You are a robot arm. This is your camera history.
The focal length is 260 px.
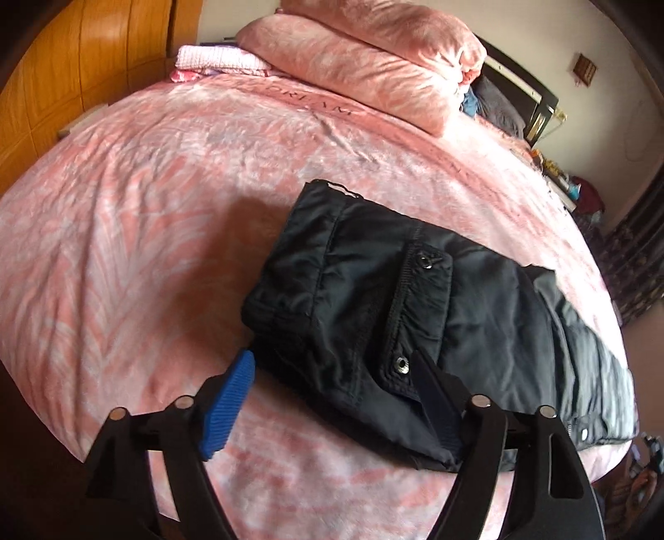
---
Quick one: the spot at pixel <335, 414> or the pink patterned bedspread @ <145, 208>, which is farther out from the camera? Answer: the pink patterned bedspread @ <145, 208>
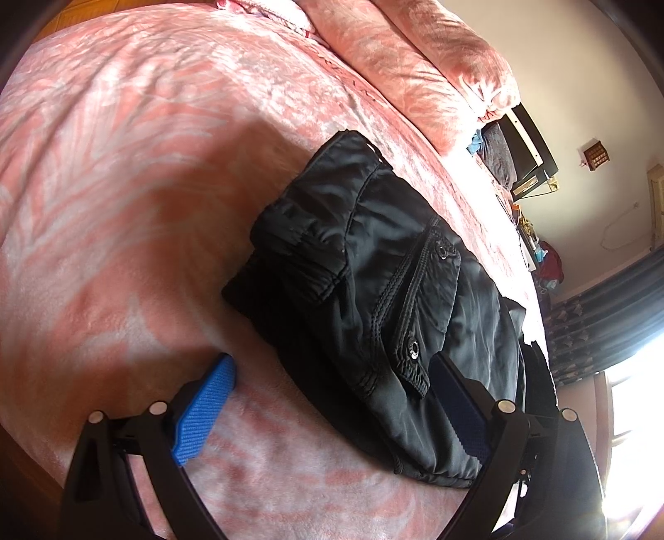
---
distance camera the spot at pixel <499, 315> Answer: 228 mm
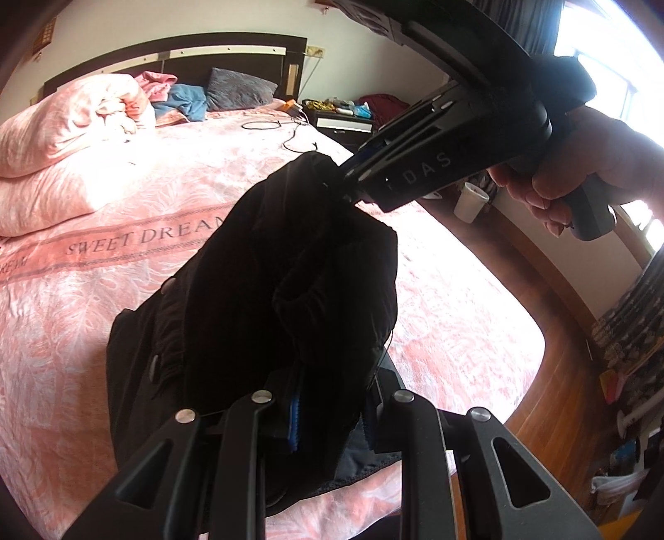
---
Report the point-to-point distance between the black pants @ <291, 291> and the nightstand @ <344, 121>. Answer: 1889 mm
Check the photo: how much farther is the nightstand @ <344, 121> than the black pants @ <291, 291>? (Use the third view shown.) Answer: 1480 mm
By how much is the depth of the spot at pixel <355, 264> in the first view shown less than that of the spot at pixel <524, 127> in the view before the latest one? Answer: 1031 mm
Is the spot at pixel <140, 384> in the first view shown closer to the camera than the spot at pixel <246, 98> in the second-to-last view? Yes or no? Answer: yes
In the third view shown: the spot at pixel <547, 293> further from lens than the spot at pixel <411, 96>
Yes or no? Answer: no
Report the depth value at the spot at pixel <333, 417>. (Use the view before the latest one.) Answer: 116 mm
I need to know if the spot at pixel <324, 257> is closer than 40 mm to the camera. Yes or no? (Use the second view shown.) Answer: no
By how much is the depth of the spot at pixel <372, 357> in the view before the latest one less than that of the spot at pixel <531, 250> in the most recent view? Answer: 1614 mm
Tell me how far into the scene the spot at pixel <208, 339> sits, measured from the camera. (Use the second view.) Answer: 103 mm
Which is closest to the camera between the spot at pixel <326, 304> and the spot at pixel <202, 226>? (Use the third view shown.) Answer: the spot at pixel <326, 304>
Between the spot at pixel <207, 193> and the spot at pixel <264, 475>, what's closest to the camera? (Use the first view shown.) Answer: the spot at pixel <264, 475>
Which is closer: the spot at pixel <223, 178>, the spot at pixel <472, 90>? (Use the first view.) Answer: the spot at pixel <223, 178>
